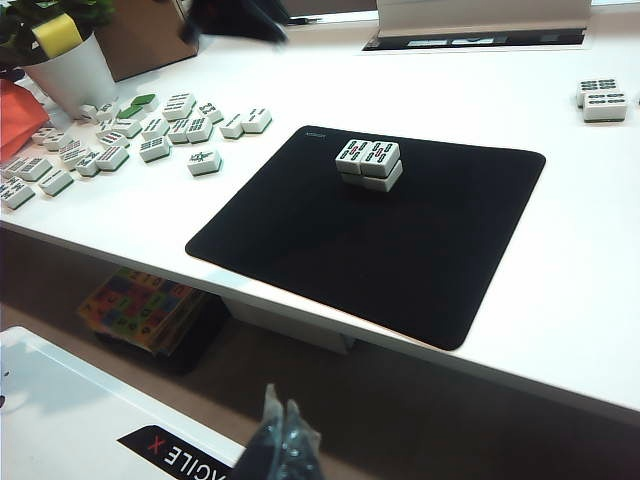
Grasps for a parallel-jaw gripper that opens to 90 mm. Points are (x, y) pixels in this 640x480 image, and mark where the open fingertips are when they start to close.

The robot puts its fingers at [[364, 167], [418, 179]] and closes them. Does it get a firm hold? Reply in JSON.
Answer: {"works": false, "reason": "finger_hits_object"}

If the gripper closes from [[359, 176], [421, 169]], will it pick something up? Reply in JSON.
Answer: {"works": false, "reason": "finger_hits_object"}

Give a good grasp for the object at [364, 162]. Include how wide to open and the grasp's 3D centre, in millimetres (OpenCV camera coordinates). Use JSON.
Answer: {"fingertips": [[375, 193], [403, 155]], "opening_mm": 75, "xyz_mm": [79, -80, 560]}

